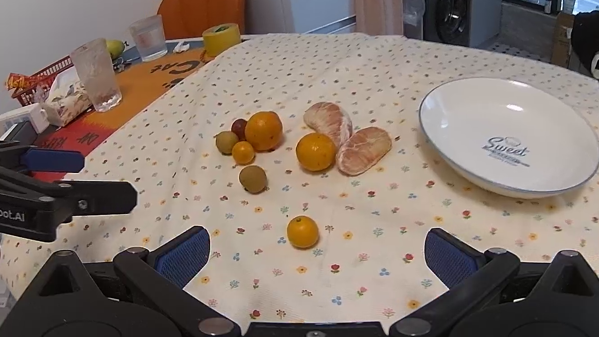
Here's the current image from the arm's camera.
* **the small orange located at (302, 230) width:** 2.4 cm
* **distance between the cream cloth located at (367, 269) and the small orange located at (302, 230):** 5.9 cm
